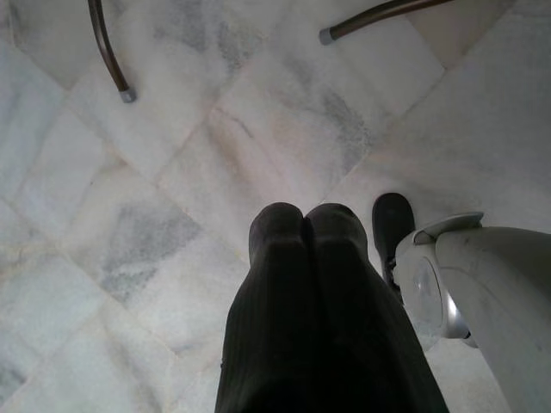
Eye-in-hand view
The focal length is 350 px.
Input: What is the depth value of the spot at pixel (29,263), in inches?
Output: Around 29.4 in
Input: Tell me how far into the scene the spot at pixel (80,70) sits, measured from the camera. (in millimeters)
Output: Around 697 mm
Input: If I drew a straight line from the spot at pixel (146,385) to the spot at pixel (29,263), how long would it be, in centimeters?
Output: Around 35.7 cm
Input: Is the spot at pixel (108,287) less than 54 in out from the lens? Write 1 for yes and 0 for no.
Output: 1
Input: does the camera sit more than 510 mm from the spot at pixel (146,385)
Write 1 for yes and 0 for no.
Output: 1
